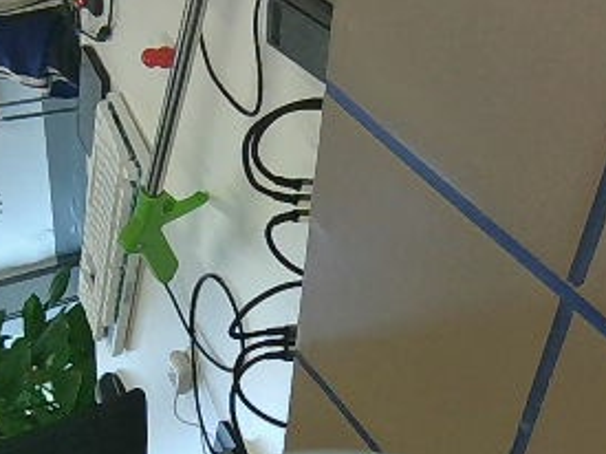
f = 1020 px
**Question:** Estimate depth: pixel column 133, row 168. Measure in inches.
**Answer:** The camera is 47.5 in from pixel column 133, row 168.

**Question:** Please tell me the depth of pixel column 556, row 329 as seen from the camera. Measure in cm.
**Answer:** 54.8 cm.

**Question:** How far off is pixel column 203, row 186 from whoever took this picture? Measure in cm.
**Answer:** I'd say 109.2 cm.

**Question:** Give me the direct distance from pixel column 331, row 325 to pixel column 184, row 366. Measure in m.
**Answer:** Approximately 0.543 m.

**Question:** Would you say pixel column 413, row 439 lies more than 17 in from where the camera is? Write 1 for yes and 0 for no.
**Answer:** 1

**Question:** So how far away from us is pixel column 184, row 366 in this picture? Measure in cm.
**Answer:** Roughly 127.1 cm from the viewpoint.

